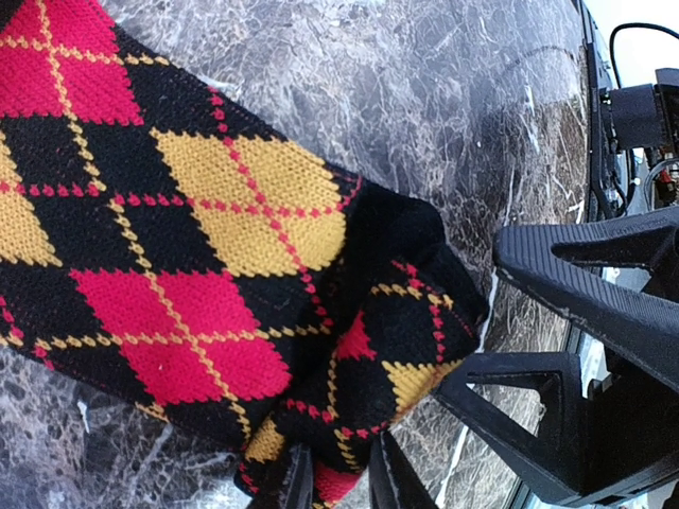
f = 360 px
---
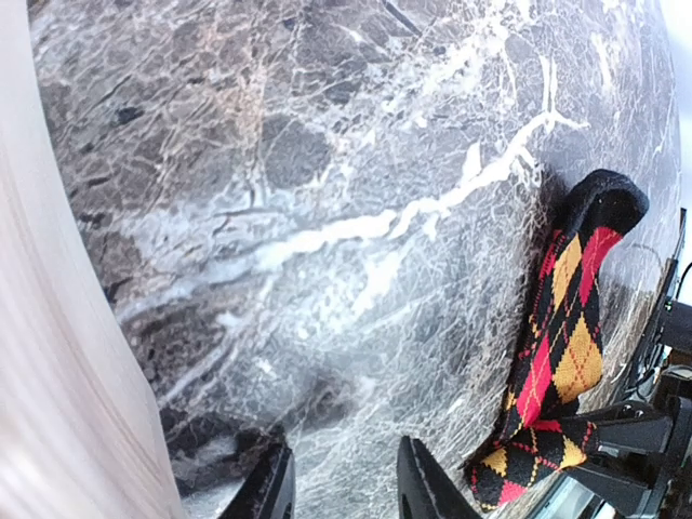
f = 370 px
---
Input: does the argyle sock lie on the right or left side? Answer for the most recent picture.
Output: Right
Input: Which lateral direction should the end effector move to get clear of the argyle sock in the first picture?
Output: Right
